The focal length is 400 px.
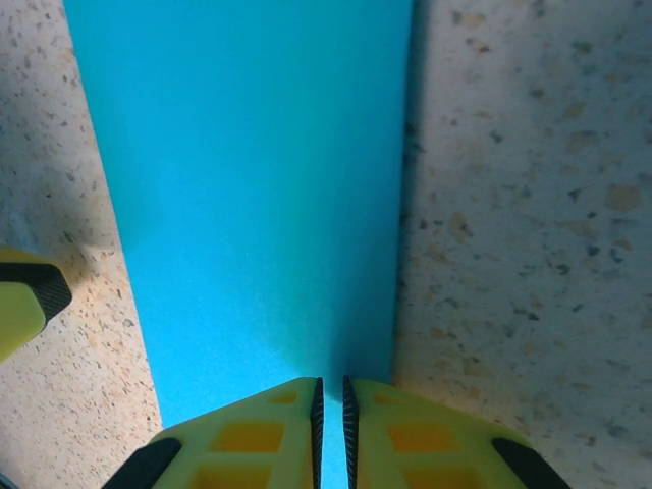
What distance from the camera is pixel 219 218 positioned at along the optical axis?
101 mm

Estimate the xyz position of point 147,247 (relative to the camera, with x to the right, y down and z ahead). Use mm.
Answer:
(-55, 0, 122)

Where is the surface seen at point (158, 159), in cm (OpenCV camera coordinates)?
(-4.5, -2.4, 10.6)

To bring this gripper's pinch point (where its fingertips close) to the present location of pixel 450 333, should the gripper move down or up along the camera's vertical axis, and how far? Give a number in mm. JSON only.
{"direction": "up", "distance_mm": 17}

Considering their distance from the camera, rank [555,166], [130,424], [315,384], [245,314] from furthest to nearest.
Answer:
1. [130,424]
2. [245,314]
3. [315,384]
4. [555,166]

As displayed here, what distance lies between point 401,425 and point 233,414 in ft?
0.098

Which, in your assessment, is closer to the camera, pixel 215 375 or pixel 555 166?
pixel 555 166

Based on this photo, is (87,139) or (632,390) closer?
(632,390)

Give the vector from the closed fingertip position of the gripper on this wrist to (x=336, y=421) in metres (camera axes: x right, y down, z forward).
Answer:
(0.001, 0.011, 0.013)

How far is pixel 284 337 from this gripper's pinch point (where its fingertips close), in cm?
2.0

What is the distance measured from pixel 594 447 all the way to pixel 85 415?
0.223m

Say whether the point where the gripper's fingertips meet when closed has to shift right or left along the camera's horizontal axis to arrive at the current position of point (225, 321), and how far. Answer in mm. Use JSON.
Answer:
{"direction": "left", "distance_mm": 31}

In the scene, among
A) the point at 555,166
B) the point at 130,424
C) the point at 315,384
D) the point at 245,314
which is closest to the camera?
the point at 555,166

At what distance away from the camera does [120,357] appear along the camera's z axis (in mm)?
159

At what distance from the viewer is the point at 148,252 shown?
0.123m

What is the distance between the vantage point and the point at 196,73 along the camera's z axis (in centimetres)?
8.9

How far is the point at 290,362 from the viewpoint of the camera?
0.106 metres

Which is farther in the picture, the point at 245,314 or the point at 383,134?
the point at 245,314

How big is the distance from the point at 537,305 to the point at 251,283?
0.066 metres

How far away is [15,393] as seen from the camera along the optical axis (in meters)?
0.252

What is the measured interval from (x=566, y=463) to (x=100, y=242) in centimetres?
14.5

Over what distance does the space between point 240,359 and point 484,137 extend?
8.9cm

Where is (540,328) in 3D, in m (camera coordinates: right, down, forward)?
(0.038, 0.014, 0.071)

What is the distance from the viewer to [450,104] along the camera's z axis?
65 millimetres

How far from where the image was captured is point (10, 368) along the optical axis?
0.239 m

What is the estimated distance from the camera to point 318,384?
8.6cm

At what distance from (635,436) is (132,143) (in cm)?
13.0
